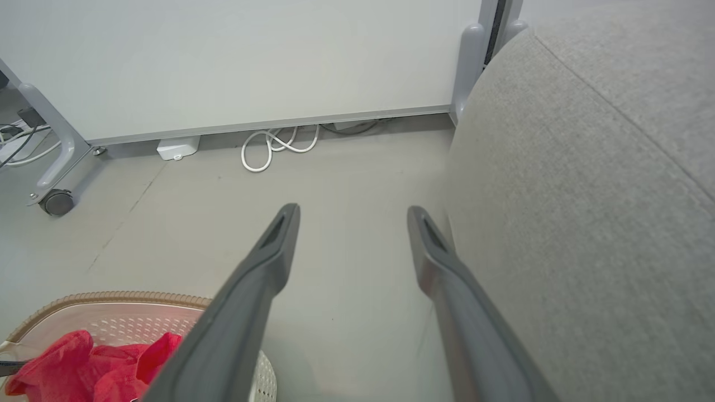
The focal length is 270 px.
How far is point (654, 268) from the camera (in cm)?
10.2
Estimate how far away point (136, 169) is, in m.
0.70
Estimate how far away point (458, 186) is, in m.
0.31
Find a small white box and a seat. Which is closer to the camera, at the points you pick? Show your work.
Small white box: pixel (177, 148), depth ≈ 70.6 cm
Seat: pixel (575, 223), depth ≈ 14.0 cm
Depths: 14.0 < 70.6
Closer: seat
